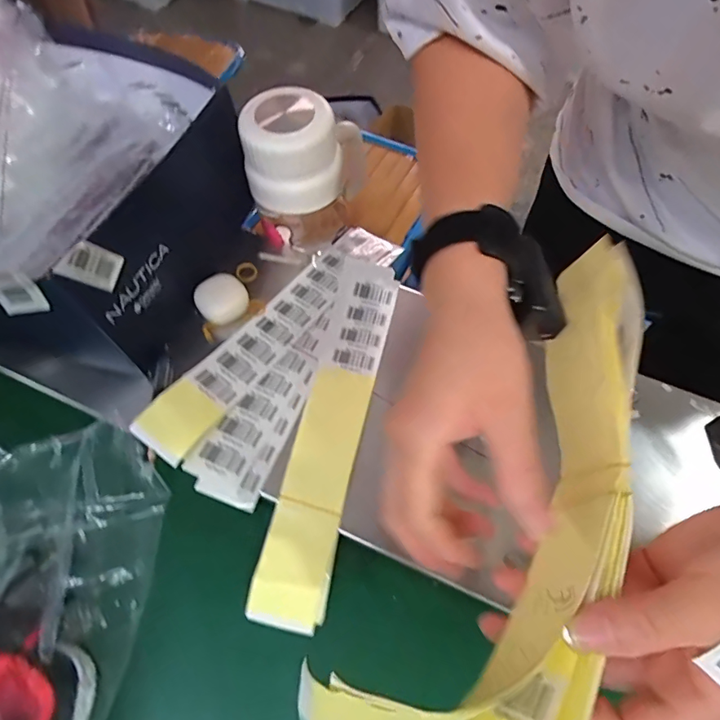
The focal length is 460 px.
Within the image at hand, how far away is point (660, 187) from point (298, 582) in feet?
1.421

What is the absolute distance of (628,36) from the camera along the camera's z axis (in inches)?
8.66

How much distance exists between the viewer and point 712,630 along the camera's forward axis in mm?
184

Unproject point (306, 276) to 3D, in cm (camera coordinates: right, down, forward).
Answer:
(-5.5, -8.7, 47.7)

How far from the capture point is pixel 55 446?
39.1 cm

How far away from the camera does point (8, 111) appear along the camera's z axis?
0.414m

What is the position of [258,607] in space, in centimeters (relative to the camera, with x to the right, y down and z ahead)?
(-7.3, 17.9, 34.2)

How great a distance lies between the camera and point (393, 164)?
656 mm

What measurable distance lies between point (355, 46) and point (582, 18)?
1.793 m

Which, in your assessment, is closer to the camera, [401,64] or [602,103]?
[602,103]

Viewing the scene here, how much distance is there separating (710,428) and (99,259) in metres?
0.392

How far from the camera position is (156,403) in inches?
15.16

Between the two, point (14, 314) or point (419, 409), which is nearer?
point (419, 409)

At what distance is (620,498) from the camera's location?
0.227m

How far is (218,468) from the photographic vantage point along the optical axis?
14.91 inches

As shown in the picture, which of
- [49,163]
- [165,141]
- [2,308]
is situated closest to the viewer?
[2,308]

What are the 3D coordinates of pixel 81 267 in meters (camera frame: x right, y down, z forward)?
(-0.190, -0.063, 0.321)

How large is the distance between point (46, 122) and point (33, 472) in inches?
13.10

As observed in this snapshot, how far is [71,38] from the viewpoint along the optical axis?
1.520 ft

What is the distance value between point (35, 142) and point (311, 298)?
297 millimetres

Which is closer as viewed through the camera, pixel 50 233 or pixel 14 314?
pixel 14 314

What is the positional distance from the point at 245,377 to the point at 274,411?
0.142 ft

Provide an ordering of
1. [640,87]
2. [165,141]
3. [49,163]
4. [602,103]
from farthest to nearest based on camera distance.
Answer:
[165,141] → [49,163] → [602,103] → [640,87]
